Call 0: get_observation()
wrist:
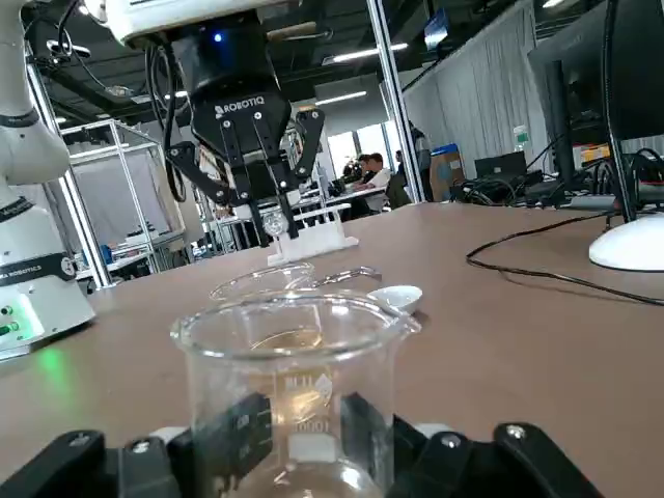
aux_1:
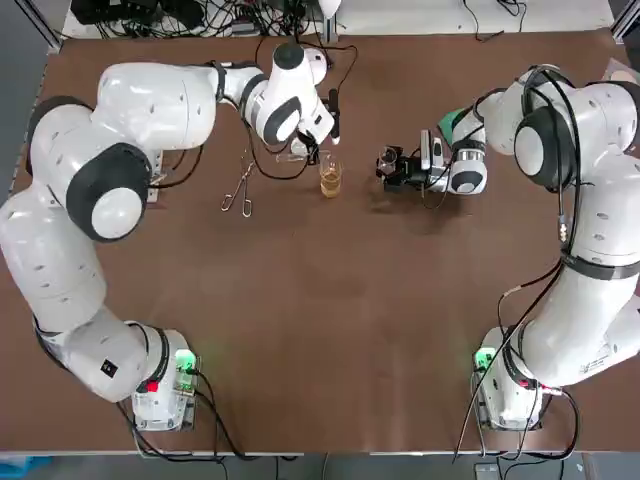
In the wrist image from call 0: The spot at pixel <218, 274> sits 102.9 centimetres from the camera.
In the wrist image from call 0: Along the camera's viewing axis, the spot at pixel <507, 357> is 29.9 centimetres out.
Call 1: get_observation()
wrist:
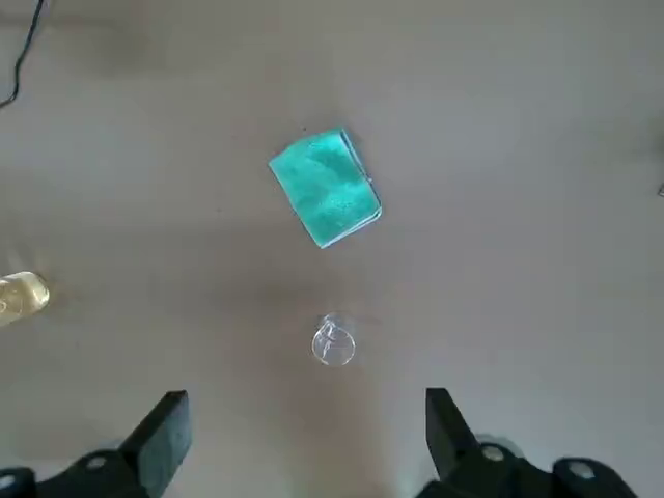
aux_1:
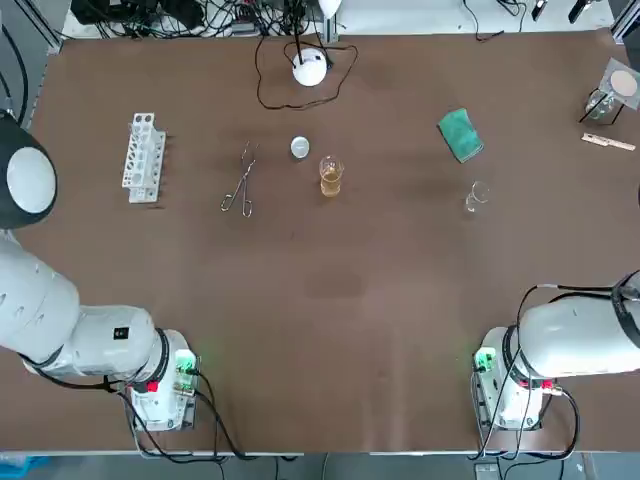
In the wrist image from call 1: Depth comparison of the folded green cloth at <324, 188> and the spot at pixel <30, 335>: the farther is the spot at pixel <30, 335>.
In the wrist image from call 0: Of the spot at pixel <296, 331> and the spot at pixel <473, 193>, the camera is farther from the spot at pixel <473, 193>.
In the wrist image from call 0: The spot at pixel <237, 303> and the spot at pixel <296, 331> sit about 2.4 centimetres from each other.
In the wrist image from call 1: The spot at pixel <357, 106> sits 56.1 centimetres from the camera.
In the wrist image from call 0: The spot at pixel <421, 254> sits 68.7 centimetres from the camera.
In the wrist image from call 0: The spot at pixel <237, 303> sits 15.0 centimetres from the camera.
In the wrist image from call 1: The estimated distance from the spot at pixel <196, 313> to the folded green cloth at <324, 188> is 28.9 centimetres.
